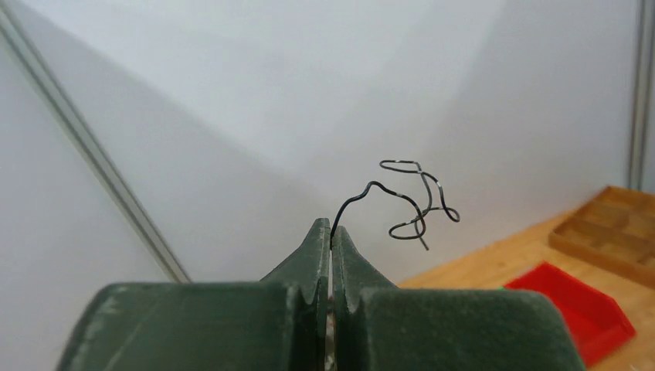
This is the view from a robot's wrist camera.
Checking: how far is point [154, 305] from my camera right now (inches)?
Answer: Maybe 1.3 inches.
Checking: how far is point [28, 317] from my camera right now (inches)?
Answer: Maybe 15.6 inches.
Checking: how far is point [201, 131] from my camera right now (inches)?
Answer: Maybe 26.3 inches.
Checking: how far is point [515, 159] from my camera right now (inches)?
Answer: Maybe 33.1 inches.
